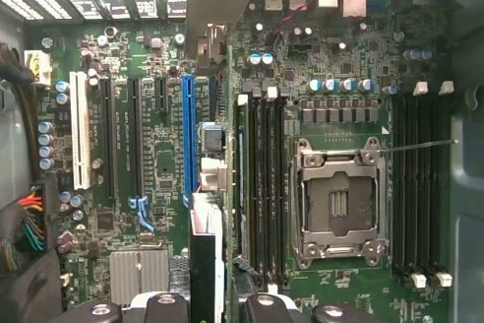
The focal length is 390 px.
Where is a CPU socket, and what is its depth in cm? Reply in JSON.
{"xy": [336, 186], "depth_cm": 30.1}
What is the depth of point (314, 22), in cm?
29.2
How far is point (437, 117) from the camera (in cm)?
30.1
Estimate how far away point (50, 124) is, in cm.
29.2
